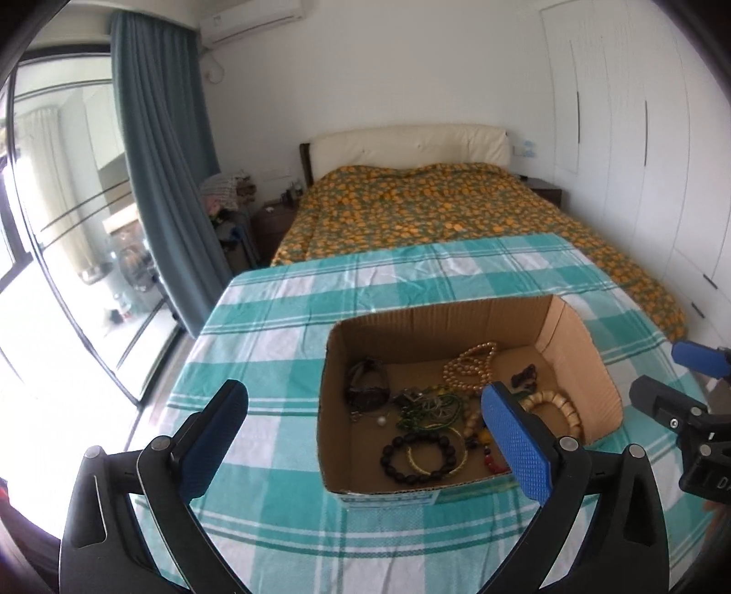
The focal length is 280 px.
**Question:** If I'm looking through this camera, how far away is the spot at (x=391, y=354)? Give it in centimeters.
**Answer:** Around 36.7 cm.

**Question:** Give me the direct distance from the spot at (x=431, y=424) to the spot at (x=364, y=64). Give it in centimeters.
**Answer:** Around 245.8 cm.

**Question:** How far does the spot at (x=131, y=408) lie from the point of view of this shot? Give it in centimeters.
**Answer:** Around 119.7 cm.

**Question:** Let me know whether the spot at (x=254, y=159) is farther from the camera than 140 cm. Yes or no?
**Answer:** Yes.

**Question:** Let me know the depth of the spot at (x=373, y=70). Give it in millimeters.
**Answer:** Around 1693 mm.

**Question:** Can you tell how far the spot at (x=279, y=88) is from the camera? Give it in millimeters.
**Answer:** Around 1754 mm.

